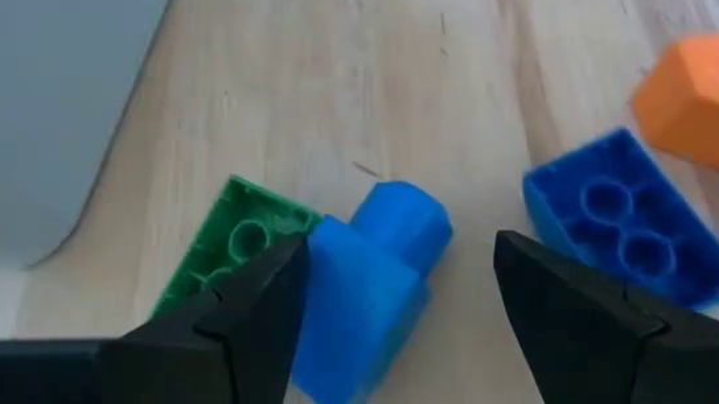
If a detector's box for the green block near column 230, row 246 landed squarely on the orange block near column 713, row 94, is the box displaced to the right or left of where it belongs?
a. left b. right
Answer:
b. right
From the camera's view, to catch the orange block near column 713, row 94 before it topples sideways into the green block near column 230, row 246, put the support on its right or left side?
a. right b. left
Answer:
b. left
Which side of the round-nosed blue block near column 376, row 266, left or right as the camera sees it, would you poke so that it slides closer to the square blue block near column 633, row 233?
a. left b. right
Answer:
a. left
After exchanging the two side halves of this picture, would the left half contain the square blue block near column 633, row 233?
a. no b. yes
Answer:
b. yes
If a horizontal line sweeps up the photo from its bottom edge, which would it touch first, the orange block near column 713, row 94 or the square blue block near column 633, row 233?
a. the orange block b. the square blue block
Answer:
b. the square blue block
